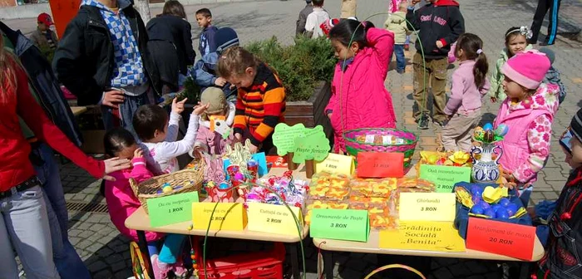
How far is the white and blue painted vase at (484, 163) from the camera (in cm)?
228.1
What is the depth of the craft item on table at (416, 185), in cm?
235.7
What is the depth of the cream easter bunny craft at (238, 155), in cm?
277.0
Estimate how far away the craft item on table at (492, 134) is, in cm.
228.3
